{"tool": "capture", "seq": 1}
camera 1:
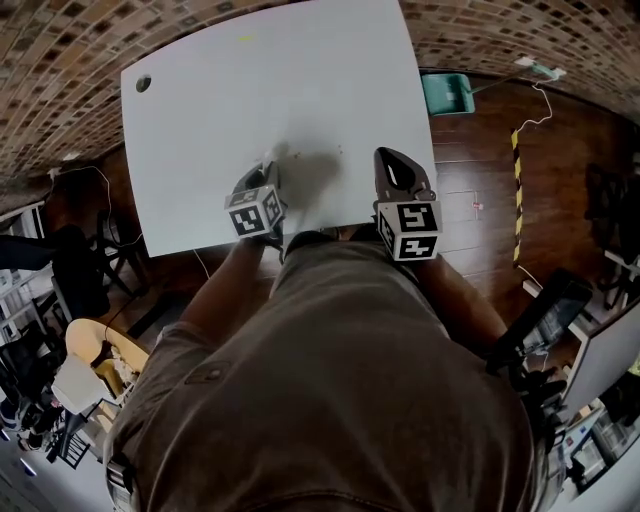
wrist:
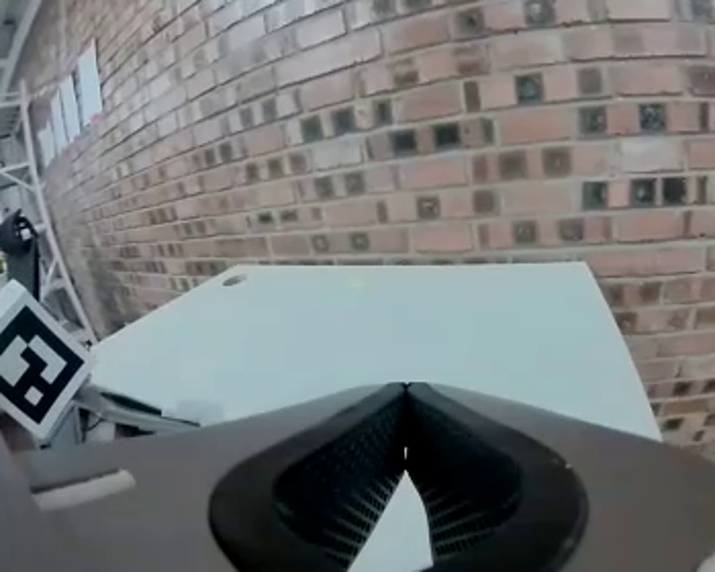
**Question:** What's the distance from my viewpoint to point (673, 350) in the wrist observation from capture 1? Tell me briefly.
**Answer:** The camera is 42.0 centimetres from point (673, 350) in the wrist observation from capture 1.

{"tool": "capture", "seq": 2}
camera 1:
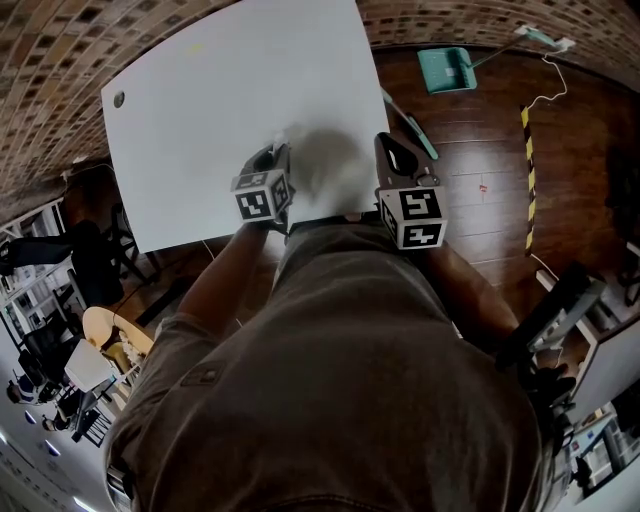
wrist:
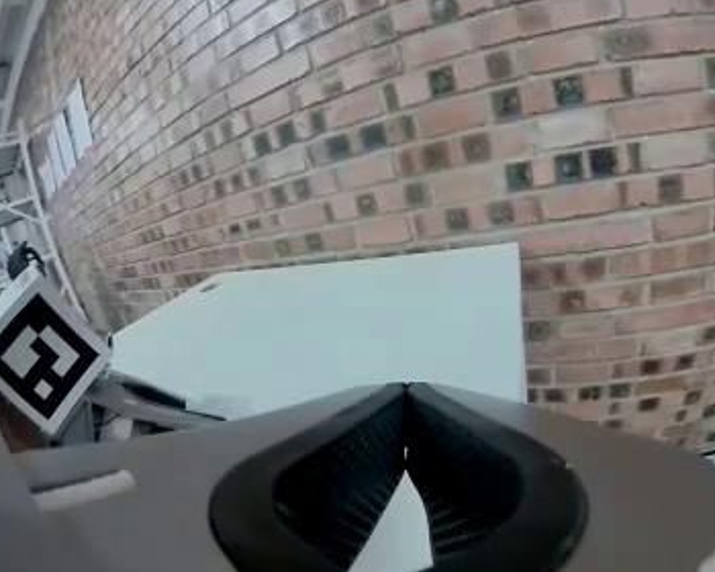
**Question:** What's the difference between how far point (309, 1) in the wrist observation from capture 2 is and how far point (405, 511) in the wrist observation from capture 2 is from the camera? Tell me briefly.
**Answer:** Roughly 25.6 centimetres farther from the camera.

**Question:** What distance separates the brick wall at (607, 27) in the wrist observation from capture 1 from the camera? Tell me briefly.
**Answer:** About 25.7 centimetres from the camera.

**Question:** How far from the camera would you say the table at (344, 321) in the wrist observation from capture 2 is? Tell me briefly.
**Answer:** The depth is 43.0 centimetres.

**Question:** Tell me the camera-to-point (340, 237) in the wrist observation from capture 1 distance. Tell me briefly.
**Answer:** It's about 64.3 centimetres away.

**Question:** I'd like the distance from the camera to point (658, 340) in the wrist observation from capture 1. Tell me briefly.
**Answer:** That's 42.6 centimetres.

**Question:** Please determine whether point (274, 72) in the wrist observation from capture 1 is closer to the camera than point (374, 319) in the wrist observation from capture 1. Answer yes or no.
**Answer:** no

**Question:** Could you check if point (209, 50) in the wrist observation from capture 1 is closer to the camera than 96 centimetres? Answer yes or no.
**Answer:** yes

